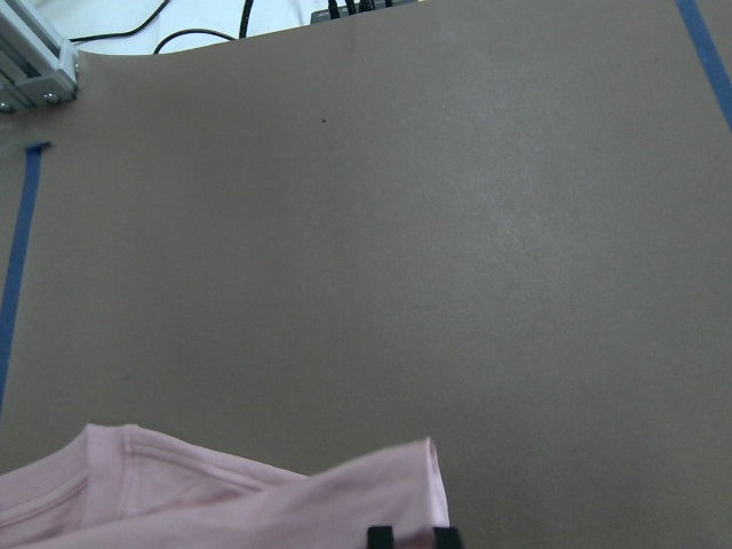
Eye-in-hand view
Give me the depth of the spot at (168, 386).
about 26.3 centimetres
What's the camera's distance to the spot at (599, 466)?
about 22.2 centimetres
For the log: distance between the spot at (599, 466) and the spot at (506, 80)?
about 20.9 centimetres
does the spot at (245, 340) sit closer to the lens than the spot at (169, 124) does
yes
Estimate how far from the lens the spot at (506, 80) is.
about 30.4 centimetres
